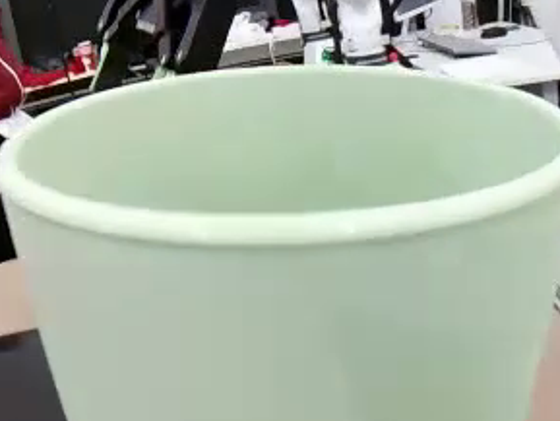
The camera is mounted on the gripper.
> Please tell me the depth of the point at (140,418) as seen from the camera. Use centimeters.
7.7cm
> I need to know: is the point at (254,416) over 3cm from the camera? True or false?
true
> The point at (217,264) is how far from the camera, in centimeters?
6.4cm
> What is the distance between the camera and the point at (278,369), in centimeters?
6.9cm
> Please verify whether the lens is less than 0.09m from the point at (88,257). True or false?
true
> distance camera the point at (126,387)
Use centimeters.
7.6cm
